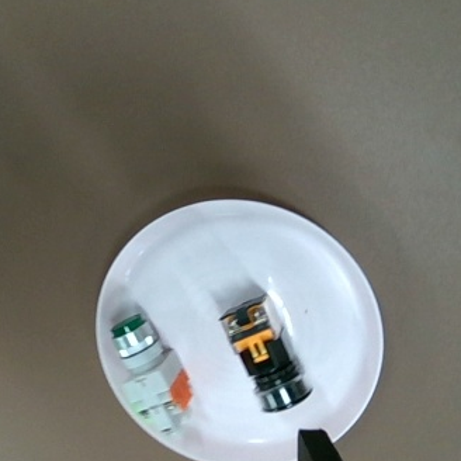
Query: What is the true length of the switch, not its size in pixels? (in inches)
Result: 2.6
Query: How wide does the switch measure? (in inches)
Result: 1.1
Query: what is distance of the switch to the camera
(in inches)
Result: 12.9
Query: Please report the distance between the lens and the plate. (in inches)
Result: 13.4
